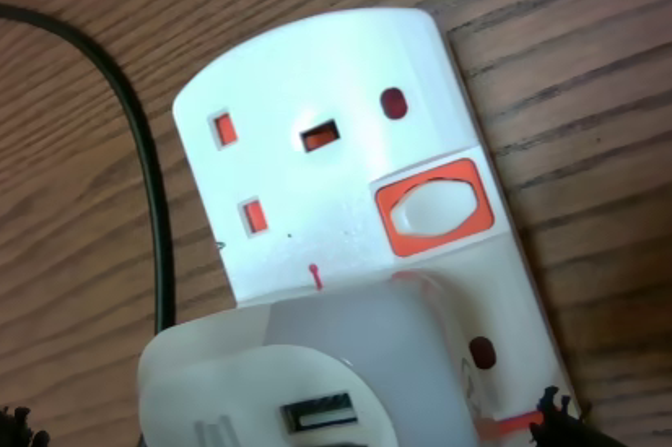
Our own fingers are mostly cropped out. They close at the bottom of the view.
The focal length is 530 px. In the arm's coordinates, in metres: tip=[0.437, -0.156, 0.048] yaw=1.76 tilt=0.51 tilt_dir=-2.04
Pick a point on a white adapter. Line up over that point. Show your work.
White adapter: at (321, 395)
Where the gripper would land: (282, 439)
Gap right in the picture ≈ 0.009 m
Gap up in the picture ≈ 0.010 m
Picture right, in the arm's axes = (cos(yaw), sin(yaw)) = (cos(1.76), sin(1.76)) = (-0.188, 0.982)
Picture up, in the arm's axes = (-sin(yaw), cos(yaw)) = (-0.982, -0.188)
Move = gap right * picture right + gap up * picture up = 0.009 * (-0.188, 0.982) + 0.010 * (-0.982, -0.188) = (-0.012, 0.007) m
Target = tip + move = (0.437, -0.156) + (-0.012, 0.007) = (0.425, -0.149) m
Distance to move = sqrt((-0.012)^2 + 0.007^2) = 0.014 m
Lined up before moving (within 0.02 m)? 0.014 < 0.02, so yes
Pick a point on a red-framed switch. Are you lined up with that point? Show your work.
Red-framed switch: at (430, 212)
Where the gripper would land: (282, 439)
Gap right in the picture ≈ 0.020 m
Gap up in the picture ≈ 0.040 m
Picture right, in the arm's axes = (cos(yaw), sin(yaw)) = (cos(1.76), sin(1.76)) = (-0.188, 0.982)
Picture up, in the arm's axes = (-sin(yaw), cos(yaw)) = (-0.982, -0.188)
Move = gap right * picture right + gap up * picture up = 0.020 * (-0.188, 0.982) + 0.040 * (-0.982, -0.188) = (-0.043, 0.012) m
Target = tip + move = (0.437, -0.156) + (-0.043, 0.012) = (0.394, -0.144) m
Distance to move = sqrt((-0.043)^2 + 0.012^2) = 0.045 m
Lined up (within 0.02 m)? 0.045 >= 0.02, so no
